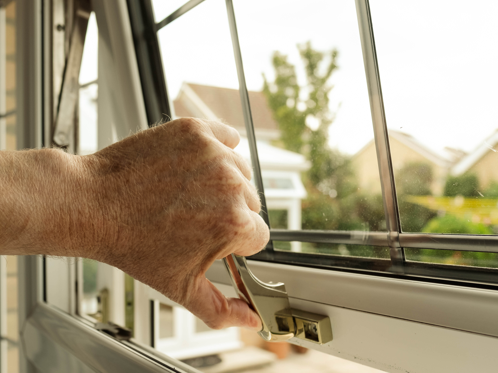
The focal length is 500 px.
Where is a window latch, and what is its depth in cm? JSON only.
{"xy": [275, 306], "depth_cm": 30.8}
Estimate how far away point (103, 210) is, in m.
0.267
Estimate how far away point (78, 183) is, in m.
0.267
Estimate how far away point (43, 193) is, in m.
0.260
